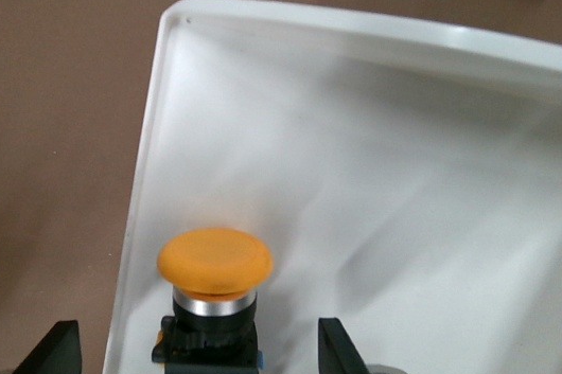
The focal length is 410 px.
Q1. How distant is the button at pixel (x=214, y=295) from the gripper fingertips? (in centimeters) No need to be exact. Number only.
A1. 2

